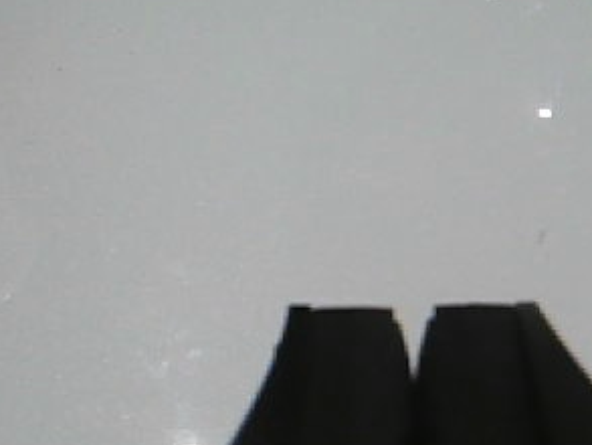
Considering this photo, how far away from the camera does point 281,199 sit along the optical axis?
0.361m

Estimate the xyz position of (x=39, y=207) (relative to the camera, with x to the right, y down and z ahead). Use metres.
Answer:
(-0.090, -0.006, 0.364)

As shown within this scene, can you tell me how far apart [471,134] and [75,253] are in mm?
153

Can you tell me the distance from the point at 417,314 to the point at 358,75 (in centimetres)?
13.6

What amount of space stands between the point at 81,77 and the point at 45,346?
14.5 cm

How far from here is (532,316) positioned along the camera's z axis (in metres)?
0.110

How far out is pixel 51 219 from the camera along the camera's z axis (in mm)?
358

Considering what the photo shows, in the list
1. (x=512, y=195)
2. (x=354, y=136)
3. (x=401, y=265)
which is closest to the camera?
(x=401, y=265)

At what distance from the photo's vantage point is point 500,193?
358 mm

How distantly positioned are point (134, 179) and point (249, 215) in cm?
4.8

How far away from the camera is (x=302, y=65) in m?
0.425

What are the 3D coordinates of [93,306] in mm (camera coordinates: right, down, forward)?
(-63, 26, 328)

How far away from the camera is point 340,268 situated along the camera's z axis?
33.4cm

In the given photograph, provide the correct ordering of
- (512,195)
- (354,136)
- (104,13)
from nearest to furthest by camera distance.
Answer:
(512,195)
(354,136)
(104,13)

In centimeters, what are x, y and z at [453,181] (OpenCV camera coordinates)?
(5.8, -1.5, 36.4)

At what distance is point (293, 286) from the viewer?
329 mm

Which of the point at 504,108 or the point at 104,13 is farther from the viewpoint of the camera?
the point at 104,13

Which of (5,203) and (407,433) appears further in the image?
(5,203)

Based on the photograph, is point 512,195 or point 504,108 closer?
point 512,195

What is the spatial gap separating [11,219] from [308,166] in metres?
0.105

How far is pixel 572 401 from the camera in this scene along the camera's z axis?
0.091 metres

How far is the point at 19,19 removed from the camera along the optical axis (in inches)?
18.19

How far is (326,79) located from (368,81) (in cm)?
1.8
